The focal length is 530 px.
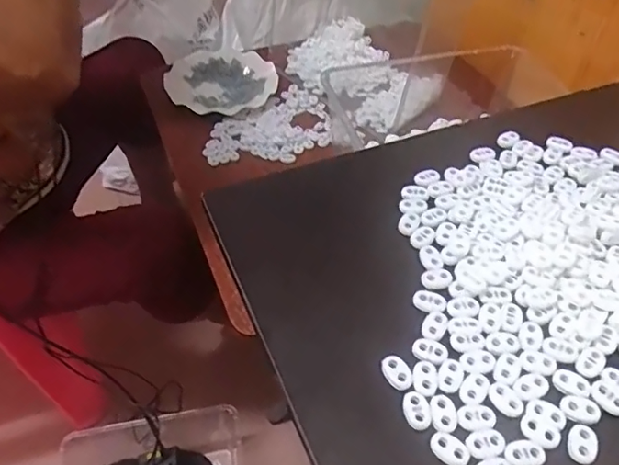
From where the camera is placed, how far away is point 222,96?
89.6 cm

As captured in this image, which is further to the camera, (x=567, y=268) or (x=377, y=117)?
(x=377, y=117)

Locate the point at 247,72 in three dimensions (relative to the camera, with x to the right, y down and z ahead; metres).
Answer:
(-0.110, -0.285, 0.946)

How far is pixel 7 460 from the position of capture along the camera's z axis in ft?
3.86

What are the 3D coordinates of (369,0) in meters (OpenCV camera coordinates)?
(0.134, -0.518, 1.188)

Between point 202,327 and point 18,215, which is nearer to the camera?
point 18,215

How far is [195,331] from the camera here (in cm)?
123.2

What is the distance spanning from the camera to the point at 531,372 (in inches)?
13.23

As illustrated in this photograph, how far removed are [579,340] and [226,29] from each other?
1272 millimetres

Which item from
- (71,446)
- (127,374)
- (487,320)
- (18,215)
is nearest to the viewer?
(487,320)

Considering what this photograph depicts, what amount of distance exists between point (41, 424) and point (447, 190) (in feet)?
3.64

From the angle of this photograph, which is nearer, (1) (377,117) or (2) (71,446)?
(1) (377,117)

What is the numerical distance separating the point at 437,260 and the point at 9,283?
686 mm

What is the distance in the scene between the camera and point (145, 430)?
1046 millimetres

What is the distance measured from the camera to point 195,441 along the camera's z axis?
3.338 feet

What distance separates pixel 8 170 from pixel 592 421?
30.38 inches

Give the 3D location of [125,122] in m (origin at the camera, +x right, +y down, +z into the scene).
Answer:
(-0.402, -0.240, 1.163)

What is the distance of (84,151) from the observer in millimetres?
1063

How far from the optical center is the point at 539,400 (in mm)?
323

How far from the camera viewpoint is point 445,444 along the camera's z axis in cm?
30.5

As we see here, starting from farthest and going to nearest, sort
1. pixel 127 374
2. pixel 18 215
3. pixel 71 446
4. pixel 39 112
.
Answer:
pixel 127 374 > pixel 71 446 > pixel 18 215 > pixel 39 112

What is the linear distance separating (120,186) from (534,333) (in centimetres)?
138.0

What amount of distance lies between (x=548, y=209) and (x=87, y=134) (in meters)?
0.93
